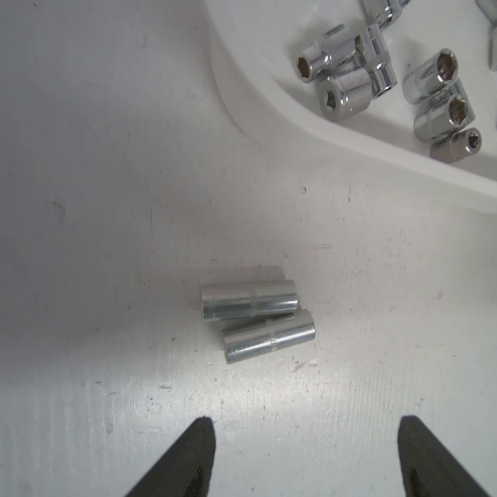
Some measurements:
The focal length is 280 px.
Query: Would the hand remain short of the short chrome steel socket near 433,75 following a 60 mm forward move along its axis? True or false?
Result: true
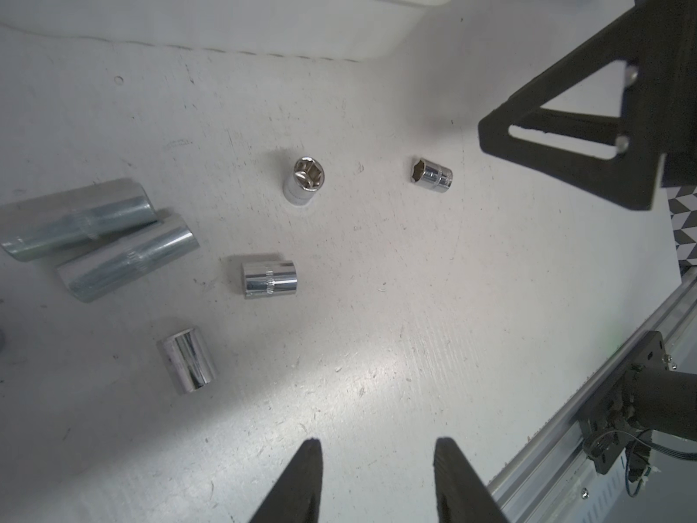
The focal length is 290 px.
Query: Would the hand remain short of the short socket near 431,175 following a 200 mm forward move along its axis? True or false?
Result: false
